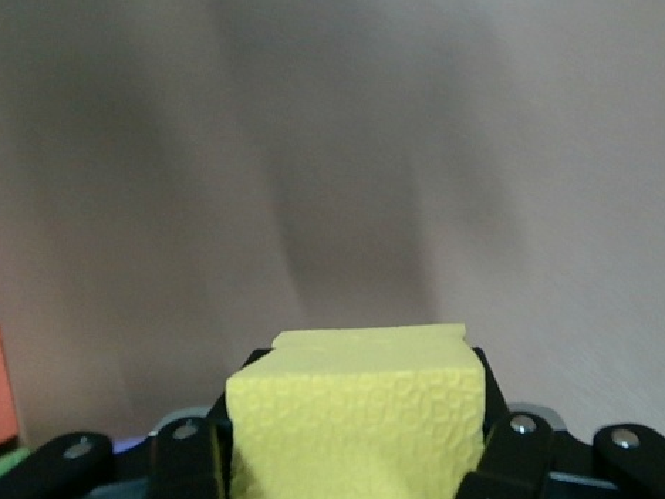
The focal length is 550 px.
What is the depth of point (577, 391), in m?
0.253
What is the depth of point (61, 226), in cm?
30.0
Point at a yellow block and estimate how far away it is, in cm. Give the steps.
Pixel: (353, 417)
Edge pixels: (230, 416), (482, 416)
Size in pixels = 482 − 230 = 252 px
Actual size ≈ 5.5 cm
Depth = focal length × actual size / size in pixels = 550 × 5.5 / 252 = 12.0 cm
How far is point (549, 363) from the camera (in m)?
0.255
